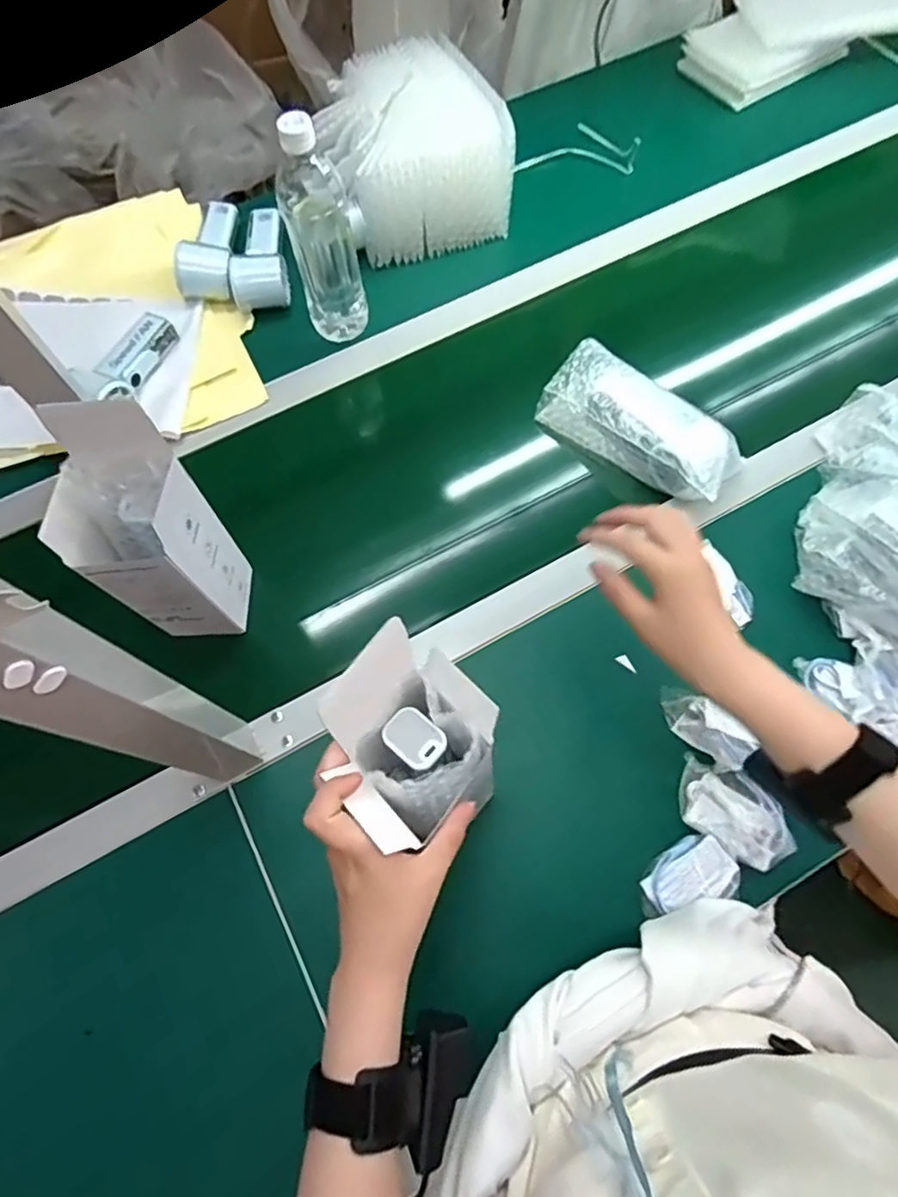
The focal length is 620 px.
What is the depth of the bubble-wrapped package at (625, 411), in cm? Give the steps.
Opposite edges: (549, 379), (719, 493)
Actual size ≈ 21.1 cm
Size in the image = √((719 - 549)² + (493 - 379)²) = 205 px
Distance = focal length · actual size / size in the image = 620 · 21.1 / 205 = 63.8 cm
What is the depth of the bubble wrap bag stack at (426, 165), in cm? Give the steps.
Opposite edges: (414, 38), (414, 263)
Actual size ≈ 26.9 cm
Size in the image = 263 - 38 = 225 px
Distance = focal length · actual size / size in the image = 620 · 26.9 / 225 = 74.1 cm
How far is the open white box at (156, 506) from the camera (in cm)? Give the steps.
Opposite edges: (45, 405), (202, 636)
Actual size ≈ 22.6 cm
Size in the image = √((202 - 45)² + (636 - 405)²) = 279 px
Distance = focal length · actual size / size in the image = 620 · 22.6 / 279 = 50.2 cm
